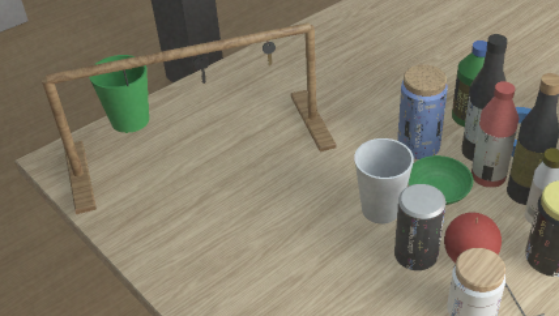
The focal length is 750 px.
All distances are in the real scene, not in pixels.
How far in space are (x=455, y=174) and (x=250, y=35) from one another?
398 millimetres

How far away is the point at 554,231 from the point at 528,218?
142mm

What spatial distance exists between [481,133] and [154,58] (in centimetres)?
50.8

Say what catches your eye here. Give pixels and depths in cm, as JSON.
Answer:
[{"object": "jar", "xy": [422, 110], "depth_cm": 116.8}, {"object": "bowl", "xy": [443, 176], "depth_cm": 121.0}, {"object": "cup", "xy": [382, 165], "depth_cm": 115.4}]

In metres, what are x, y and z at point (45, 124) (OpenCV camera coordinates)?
(-0.710, -0.103, 2.418)

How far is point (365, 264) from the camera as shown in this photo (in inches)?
43.12

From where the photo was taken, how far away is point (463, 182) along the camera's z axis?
1.189 metres

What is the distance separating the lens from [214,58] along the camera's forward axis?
7.842 ft

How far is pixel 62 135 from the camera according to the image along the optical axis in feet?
3.898

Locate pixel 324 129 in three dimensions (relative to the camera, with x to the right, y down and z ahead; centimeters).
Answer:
(7.8, -4.9, 129.9)

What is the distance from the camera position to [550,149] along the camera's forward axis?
3.470 ft

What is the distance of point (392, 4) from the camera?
5.263 ft

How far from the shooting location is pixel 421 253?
3.438 ft

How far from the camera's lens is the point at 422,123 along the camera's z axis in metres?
1.186
